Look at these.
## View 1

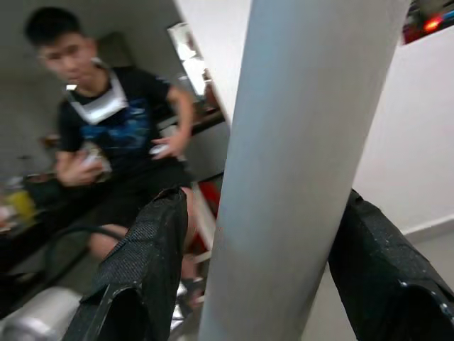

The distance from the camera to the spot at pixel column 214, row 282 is 8.5 centimetres.
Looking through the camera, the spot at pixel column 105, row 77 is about 101.9 centimetres away.
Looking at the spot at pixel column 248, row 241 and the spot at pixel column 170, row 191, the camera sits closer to the spot at pixel column 248, row 241.
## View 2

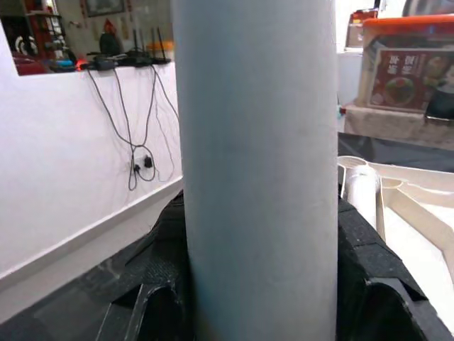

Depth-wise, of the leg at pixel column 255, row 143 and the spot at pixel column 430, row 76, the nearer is the leg at pixel column 255, row 143.
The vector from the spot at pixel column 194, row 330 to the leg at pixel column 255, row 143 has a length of 4.6 centimetres.
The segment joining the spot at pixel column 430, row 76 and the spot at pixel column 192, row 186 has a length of 108.9 centimetres.
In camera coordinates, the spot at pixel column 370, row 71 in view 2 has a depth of 100.3 centimetres.
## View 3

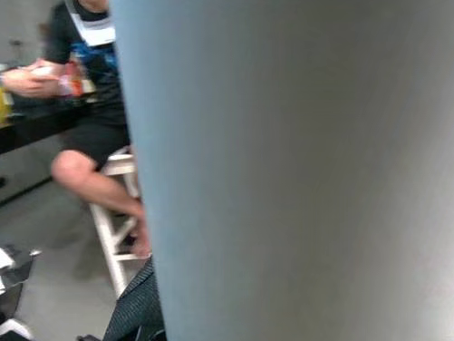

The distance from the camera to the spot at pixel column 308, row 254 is 4.5 centimetres.
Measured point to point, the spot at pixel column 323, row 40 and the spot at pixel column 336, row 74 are 0.4 centimetres apart.
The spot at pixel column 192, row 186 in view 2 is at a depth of 6.3 centimetres.
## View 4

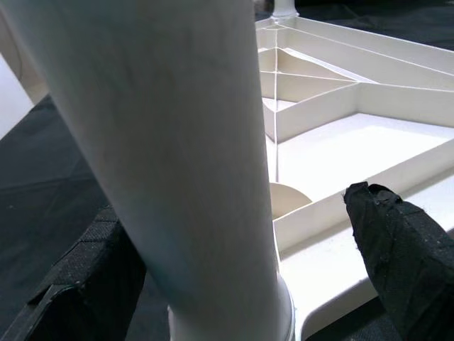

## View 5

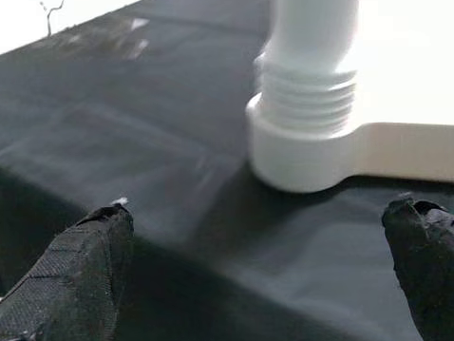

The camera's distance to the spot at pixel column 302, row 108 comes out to 18.4 centimetres.
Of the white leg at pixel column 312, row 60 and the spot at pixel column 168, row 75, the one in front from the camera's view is the white leg at pixel column 312, row 60.
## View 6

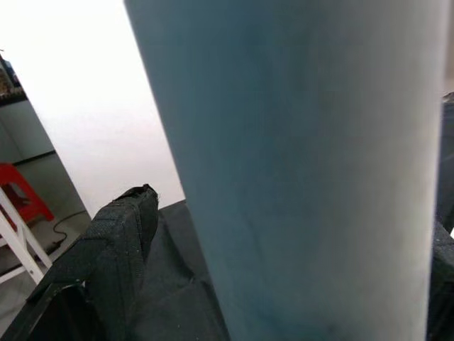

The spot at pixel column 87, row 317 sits 6.1 centimetres from the camera.
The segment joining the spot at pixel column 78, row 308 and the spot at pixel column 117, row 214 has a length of 2.5 centimetres.
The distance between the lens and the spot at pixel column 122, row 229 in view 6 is 7.3 centimetres.
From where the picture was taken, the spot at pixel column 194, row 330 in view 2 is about 6.7 centimetres away.
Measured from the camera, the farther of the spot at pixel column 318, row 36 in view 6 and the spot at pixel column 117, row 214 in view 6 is the spot at pixel column 117, row 214 in view 6.
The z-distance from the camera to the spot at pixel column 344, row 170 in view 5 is 20.9 centimetres.
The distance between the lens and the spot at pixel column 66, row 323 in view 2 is 27.5 centimetres.
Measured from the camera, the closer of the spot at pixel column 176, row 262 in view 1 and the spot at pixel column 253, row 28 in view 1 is the spot at pixel column 253, row 28 in view 1.
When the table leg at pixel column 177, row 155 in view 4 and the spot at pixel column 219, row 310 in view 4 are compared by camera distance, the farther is the spot at pixel column 219, row 310 in view 4.
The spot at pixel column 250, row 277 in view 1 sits 7.7 centimetres from the camera.
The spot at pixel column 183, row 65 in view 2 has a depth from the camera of 6.3 centimetres.
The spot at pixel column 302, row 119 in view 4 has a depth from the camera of 27.7 centimetres.
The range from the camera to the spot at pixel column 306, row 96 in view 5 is 18.0 centimetres.
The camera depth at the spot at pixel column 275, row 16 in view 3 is 3.6 centimetres.
